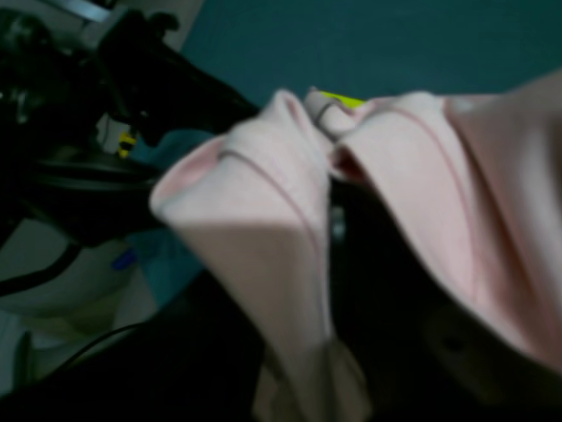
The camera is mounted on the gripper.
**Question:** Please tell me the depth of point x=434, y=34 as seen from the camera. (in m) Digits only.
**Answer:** 0.172

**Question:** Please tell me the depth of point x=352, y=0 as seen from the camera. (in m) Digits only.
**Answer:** 0.224

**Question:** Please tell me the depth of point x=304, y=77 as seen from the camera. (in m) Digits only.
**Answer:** 0.242

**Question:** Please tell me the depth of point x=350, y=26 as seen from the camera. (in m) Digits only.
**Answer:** 0.219

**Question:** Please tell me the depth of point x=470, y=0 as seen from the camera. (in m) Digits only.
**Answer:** 0.161

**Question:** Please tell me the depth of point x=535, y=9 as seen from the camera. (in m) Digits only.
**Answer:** 0.136

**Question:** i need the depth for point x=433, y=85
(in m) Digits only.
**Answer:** 0.167

